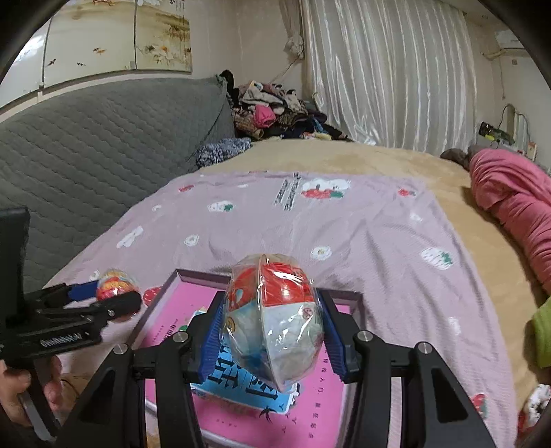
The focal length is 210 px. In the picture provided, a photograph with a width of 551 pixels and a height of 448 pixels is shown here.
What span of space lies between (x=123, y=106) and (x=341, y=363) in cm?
104.7

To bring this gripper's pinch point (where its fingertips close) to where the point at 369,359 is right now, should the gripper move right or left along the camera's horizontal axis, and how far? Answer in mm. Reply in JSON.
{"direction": "right", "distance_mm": 32}

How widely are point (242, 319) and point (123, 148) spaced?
0.902 meters

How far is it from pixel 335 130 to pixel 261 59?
1299 mm

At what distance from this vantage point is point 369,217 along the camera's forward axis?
0.445m

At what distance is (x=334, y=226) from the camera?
0.427m

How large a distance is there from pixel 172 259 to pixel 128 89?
2.920 ft

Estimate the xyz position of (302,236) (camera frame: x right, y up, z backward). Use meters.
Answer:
(0.056, 0.009, -0.414)

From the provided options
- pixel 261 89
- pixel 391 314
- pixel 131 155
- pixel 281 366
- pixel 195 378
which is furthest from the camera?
pixel 261 89

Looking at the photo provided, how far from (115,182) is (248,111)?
4.029ft

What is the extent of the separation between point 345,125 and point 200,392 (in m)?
2.322

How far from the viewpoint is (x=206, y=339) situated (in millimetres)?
73

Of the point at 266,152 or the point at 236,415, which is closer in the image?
the point at 236,415

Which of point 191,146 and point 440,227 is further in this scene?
point 191,146

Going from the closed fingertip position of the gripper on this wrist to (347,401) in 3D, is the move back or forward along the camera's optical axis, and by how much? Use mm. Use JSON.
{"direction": "forward", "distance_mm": 43}

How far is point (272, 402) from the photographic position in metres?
0.186

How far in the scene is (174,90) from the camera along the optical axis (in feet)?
2.850

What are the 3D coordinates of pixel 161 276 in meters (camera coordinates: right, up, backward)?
(-0.217, -0.069, -0.365)

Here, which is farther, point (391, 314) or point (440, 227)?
point (440, 227)

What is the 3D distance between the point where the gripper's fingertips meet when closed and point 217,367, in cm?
17.2

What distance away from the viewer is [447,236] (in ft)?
1.179

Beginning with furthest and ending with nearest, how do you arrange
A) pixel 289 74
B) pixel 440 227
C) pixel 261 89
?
1. pixel 289 74
2. pixel 261 89
3. pixel 440 227

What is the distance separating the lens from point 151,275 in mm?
368

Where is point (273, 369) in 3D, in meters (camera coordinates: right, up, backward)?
(0.000, -0.054, -0.078)

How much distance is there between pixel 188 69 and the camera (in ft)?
3.679

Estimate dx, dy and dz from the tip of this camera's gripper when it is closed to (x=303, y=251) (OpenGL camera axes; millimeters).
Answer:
(53, 17, -246)

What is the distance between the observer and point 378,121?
1792mm
